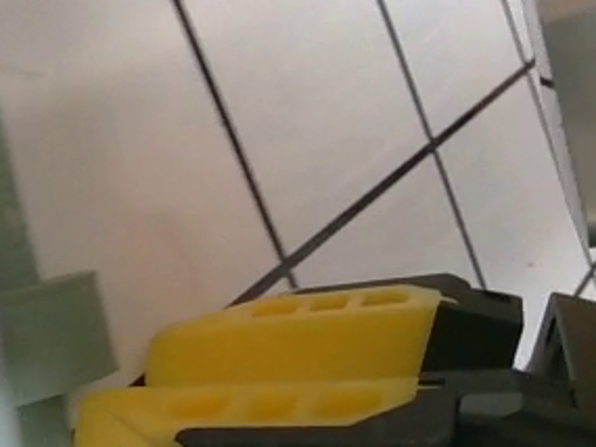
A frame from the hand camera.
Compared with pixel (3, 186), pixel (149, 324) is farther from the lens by 3.0 cm.
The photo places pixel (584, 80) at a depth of 12.0 cm.
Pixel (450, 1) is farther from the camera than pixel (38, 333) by 18.2 cm.
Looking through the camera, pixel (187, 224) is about 20.8 cm away.
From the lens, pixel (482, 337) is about 16.9 cm away.
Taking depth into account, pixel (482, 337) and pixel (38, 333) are 8.7 cm apart.
